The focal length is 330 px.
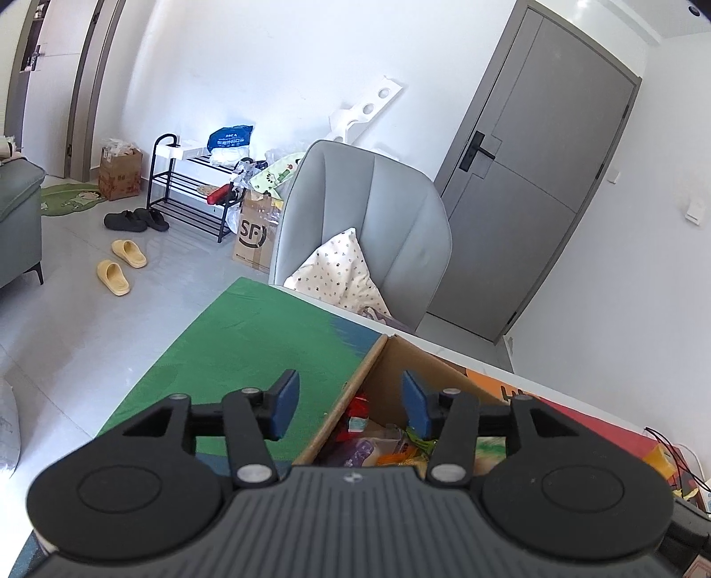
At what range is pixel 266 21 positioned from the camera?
128.3 cm

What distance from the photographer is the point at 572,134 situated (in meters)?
1.306

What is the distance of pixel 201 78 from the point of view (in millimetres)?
1488

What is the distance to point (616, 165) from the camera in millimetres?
1240

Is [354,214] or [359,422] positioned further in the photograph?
[354,214]

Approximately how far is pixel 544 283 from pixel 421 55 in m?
1.416

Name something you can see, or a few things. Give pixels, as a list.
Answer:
- cardboard box (396, 369)

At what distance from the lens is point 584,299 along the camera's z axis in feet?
4.210

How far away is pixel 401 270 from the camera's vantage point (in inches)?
33.16

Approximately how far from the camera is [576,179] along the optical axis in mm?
1415

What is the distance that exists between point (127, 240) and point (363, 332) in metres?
1.519

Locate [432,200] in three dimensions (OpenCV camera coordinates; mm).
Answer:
(204, -247, 798)

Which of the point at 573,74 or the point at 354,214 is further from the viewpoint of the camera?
the point at 573,74

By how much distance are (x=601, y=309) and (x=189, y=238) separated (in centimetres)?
212.8

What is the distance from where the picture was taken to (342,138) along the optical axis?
4.805ft

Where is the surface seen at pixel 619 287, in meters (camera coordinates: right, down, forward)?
(1.130, -0.044, 1.060)

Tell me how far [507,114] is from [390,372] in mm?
1645

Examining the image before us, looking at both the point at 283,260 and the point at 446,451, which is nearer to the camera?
the point at 446,451
